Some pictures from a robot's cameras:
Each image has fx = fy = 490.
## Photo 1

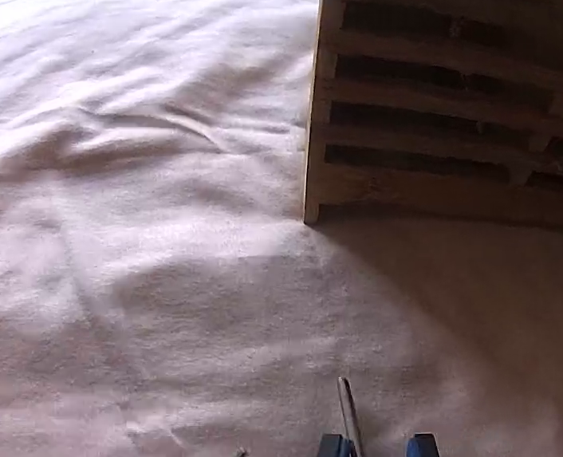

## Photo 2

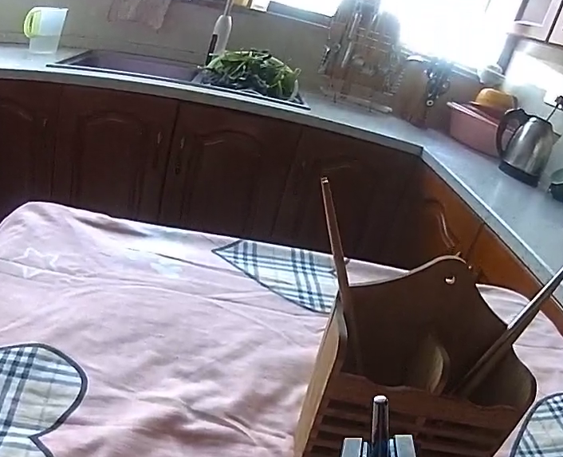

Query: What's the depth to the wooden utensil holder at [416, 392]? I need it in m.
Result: Roughly 0.292 m from the viewpoint.
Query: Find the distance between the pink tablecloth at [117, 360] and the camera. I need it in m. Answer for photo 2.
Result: That's 0.411 m.
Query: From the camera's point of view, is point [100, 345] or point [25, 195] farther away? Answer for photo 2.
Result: My answer is point [25, 195].
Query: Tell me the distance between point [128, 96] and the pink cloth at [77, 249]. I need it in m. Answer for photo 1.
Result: They're about 0.083 m apart.
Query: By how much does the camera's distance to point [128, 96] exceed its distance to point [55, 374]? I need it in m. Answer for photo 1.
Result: 0.080 m behind.
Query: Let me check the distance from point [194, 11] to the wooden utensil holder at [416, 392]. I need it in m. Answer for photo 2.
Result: Close to 1.719 m.
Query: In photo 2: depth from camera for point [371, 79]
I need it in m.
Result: 1.696 m from the camera.
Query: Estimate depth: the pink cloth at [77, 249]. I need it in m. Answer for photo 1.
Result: Its depth is about 0.153 m.
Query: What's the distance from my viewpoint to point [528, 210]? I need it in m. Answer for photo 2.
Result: 1.118 m.
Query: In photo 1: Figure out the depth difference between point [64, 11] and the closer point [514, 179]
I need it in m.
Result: It's 0.127 m deeper.
